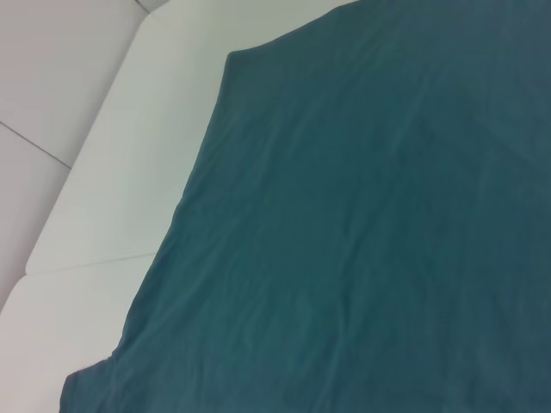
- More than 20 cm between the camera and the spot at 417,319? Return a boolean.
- true
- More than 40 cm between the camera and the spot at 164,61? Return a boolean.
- true
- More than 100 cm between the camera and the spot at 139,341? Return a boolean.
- false
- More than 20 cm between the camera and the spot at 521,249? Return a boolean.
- true
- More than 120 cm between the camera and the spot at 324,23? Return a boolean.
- false
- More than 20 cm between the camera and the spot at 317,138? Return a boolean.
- true
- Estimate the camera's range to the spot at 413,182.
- roughly 41.7 cm
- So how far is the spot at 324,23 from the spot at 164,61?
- roughly 37.7 cm
